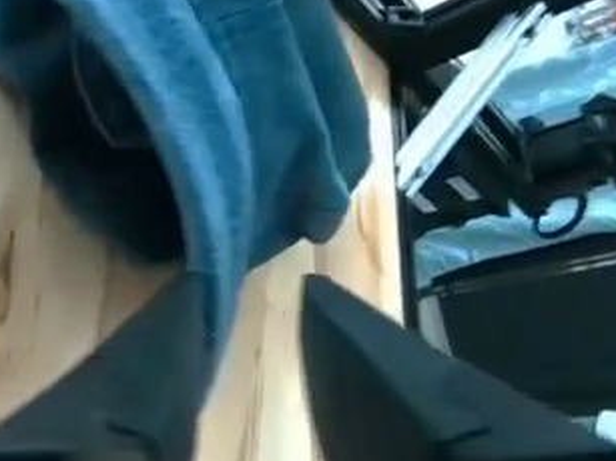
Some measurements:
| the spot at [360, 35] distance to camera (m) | 0.478 |
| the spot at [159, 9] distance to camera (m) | 0.102 |
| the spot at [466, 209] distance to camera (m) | 0.665 |
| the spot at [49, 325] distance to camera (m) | 0.199 |
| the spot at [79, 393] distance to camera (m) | 0.063 |
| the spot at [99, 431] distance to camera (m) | 0.057 |
